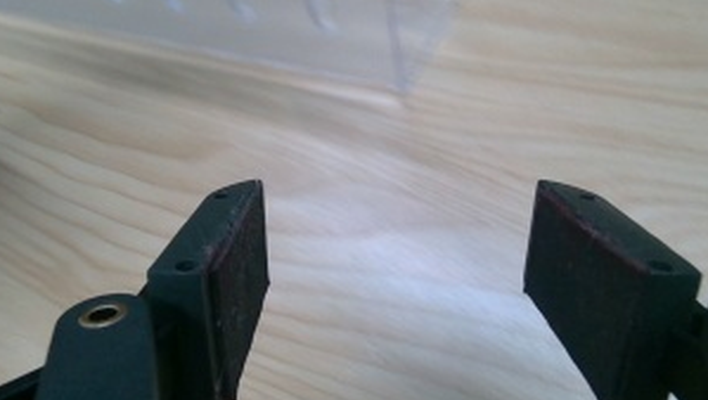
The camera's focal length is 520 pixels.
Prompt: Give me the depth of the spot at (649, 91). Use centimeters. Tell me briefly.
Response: In this image, the depth of the spot at (649, 91) is roughly 19.0 cm.

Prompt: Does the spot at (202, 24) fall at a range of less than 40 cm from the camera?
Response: Yes.

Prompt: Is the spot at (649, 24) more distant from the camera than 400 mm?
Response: No.

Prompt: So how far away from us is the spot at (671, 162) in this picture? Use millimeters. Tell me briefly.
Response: The spot at (671, 162) lies at roughly 172 mm from the camera.

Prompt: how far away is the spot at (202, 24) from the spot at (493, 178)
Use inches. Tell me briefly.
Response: The 3D distance between the spot at (493, 178) and the spot at (202, 24) comes to 5.8 in.

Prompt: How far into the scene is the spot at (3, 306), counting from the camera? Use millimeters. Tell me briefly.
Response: The distance between the lens and the spot at (3, 306) is 187 mm.

